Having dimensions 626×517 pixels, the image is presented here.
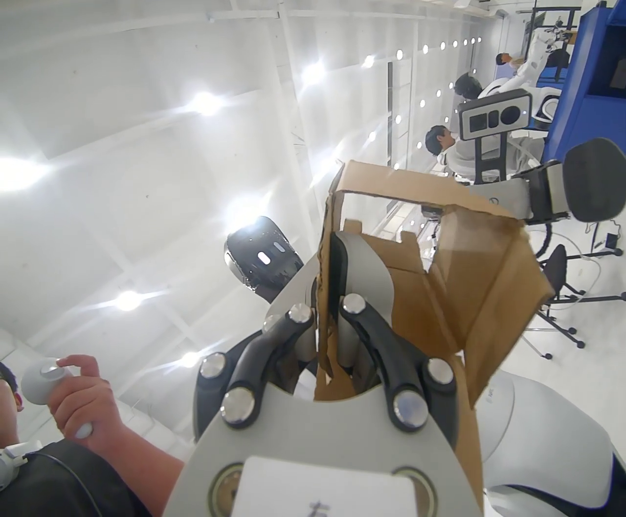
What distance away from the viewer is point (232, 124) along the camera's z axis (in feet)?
11.443

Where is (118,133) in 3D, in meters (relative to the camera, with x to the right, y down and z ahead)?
(-2.531, -1.331, 2.592)

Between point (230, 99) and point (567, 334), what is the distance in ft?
15.216

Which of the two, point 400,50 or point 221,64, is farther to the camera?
point 400,50

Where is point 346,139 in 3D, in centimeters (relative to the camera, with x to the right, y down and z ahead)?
(43.3, -222.8, 499.3)

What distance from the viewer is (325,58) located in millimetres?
4159

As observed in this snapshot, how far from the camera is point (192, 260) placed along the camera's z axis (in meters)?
3.611

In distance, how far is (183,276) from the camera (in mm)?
3572

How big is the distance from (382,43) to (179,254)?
5777mm

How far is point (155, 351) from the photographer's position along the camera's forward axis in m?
3.513

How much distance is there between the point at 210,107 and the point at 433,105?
602.9 centimetres

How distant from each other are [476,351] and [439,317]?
0.119 ft

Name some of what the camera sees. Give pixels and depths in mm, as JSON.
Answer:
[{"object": "open carton", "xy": [484, 288], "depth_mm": 118}]

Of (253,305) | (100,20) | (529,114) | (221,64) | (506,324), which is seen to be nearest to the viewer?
(506,324)

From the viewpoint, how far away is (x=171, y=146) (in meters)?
3.040

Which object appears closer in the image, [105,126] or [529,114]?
[529,114]

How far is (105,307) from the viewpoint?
2957 millimetres

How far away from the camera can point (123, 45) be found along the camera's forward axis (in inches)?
93.49
